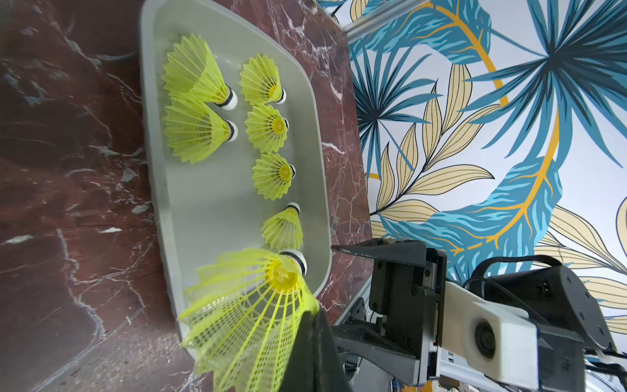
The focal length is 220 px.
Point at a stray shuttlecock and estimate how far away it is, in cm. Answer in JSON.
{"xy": [197, 131], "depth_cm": 24.2}
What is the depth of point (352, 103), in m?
0.69
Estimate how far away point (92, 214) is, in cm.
18.8
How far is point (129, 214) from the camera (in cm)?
20.9
